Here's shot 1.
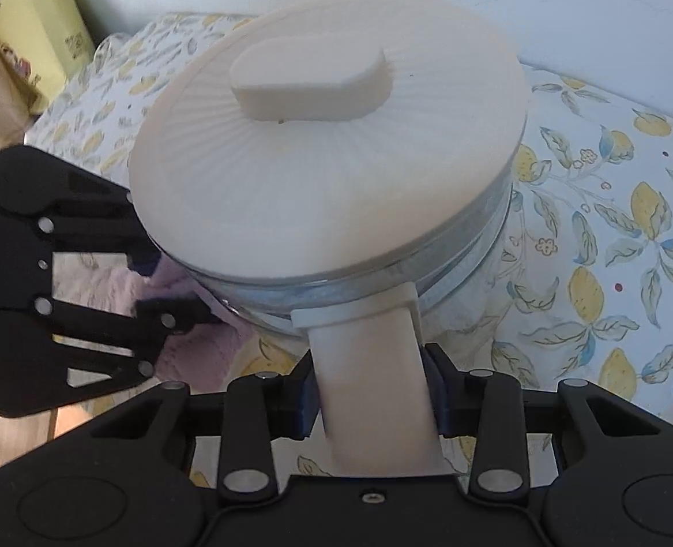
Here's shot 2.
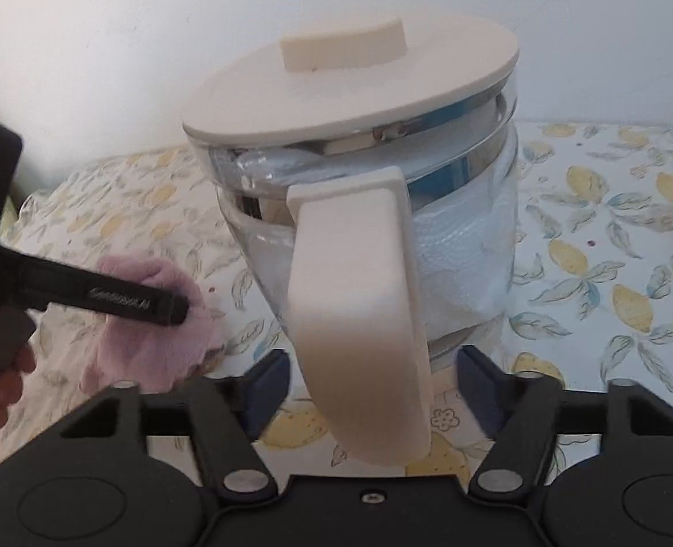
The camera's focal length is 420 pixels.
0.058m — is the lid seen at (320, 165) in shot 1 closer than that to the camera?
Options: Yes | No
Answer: No
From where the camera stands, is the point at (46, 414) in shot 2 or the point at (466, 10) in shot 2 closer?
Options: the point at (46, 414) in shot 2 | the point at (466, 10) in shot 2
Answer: the point at (46, 414) in shot 2
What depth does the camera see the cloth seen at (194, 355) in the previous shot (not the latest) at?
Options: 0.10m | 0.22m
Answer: 0.22m
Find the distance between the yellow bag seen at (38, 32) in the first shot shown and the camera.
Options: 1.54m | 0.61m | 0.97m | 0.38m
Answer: 0.61m
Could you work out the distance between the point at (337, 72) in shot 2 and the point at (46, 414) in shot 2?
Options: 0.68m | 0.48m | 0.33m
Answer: 0.33m
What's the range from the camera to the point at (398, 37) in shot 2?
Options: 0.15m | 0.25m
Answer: 0.15m
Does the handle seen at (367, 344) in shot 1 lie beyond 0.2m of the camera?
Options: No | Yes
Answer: No
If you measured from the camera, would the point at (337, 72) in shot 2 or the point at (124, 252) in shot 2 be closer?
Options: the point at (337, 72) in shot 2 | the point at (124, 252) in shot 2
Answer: the point at (337, 72) in shot 2
